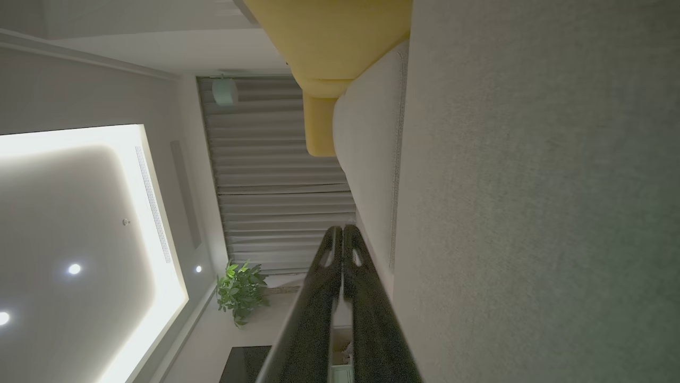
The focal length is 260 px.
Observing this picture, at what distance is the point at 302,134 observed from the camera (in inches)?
140.66

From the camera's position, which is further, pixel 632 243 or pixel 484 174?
pixel 484 174

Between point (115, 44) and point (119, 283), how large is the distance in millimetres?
1934

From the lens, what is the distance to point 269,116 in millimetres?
3481

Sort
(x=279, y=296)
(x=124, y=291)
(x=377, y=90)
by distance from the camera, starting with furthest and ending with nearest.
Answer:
(x=279, y=296) → (x=124, y=291) → (x=377, y=90)

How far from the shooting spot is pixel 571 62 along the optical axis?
0.372 feet

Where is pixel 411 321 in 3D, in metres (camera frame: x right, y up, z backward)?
(0.089, -0.134, -0.324)

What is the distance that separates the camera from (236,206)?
3892 mm

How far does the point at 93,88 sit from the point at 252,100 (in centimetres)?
166.3

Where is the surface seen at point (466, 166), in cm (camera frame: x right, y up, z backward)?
(9.5, 3.5, -19.7)

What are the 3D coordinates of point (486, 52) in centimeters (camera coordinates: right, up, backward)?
(9.7, 10.6, -17.0)

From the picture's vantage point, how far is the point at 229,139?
11.685ft

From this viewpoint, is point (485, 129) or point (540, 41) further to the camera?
point (485, 129)

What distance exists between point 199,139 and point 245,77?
3.349 ft

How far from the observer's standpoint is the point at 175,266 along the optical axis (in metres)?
3.013

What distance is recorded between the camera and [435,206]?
9.85 inches

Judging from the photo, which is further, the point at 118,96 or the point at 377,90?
the point at 118,96

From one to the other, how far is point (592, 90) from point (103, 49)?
2728 millimetres

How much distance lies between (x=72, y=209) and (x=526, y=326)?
8.947 feet

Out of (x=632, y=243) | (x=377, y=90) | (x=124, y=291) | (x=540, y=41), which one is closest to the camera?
(x=632, y=243)

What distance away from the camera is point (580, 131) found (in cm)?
11.1

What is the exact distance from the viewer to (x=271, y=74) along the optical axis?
326.4 cm

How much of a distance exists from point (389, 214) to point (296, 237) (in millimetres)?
3602
